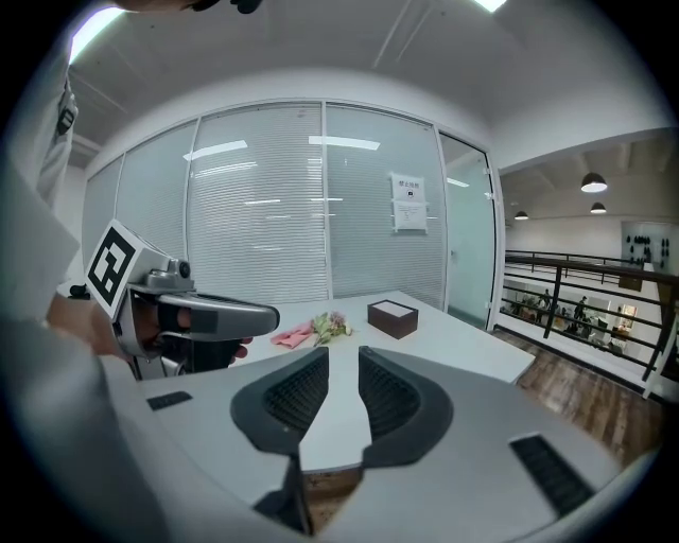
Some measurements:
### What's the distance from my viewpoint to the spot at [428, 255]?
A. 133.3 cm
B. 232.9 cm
A

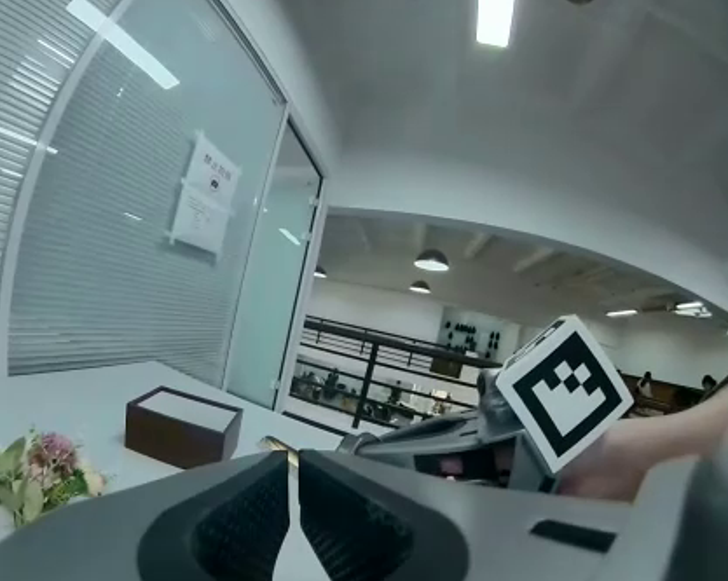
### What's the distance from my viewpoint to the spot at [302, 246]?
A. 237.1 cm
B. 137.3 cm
A

